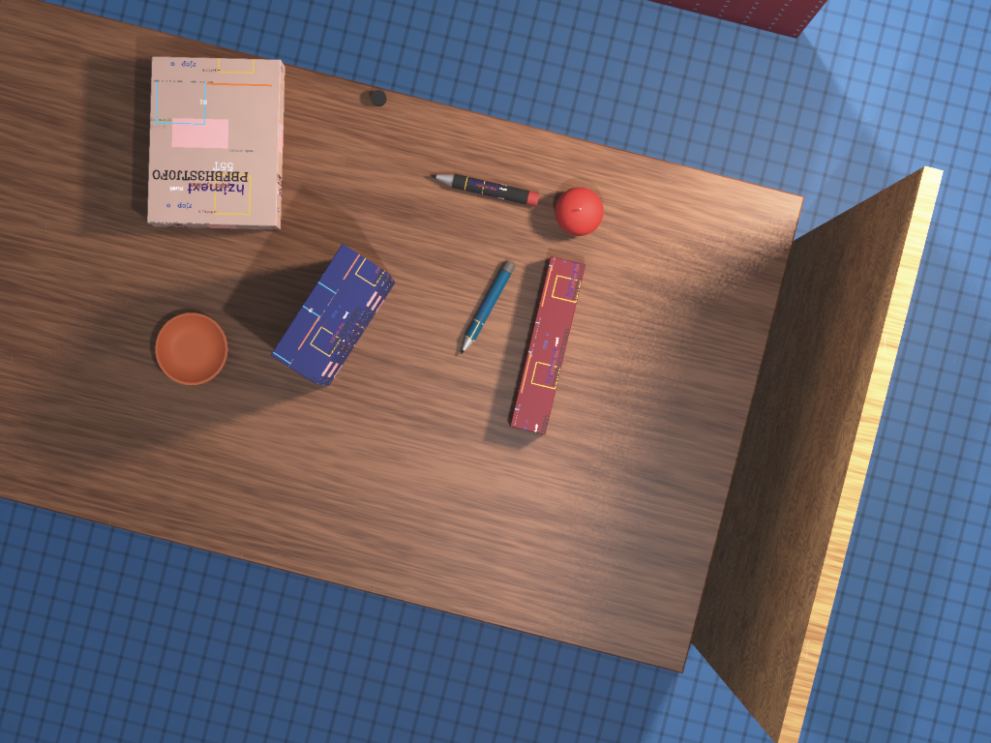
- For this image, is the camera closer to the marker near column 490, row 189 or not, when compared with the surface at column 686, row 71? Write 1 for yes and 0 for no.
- 1
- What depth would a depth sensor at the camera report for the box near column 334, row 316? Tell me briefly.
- Maybe 2.58 m.
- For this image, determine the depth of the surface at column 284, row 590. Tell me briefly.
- I'd say 3.55 m.
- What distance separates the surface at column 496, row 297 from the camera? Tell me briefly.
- It's roughly 2.77 m from the lens.
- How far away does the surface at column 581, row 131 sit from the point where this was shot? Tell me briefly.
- The surface at column 581, row 131 sits about 3.56 m away.
